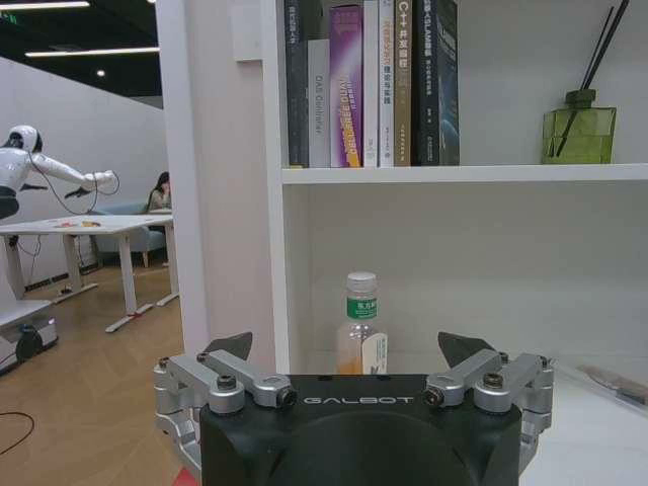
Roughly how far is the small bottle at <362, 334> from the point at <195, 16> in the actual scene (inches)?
24.0 inches

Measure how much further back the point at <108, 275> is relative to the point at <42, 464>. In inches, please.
115.8 inches

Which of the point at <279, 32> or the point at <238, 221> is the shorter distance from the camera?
The point at <279, 32>

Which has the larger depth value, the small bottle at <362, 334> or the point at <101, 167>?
The point at <101, 167>

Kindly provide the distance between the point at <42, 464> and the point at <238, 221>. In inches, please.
60.8 inches

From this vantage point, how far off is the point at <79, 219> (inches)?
133.2 inches

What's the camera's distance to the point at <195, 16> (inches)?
27.1 inches

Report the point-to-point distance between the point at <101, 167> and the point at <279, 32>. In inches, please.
184.4 inches

